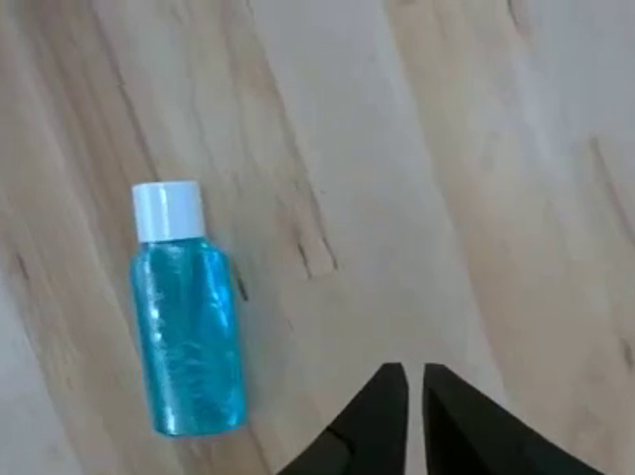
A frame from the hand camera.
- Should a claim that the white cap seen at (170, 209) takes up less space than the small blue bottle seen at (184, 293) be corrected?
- no
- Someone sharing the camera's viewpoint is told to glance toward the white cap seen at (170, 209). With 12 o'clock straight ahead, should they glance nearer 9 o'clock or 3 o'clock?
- 9 o'clock
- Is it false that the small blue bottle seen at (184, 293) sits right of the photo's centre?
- yes
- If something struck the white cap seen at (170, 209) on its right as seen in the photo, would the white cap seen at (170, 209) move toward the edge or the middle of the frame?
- the edge
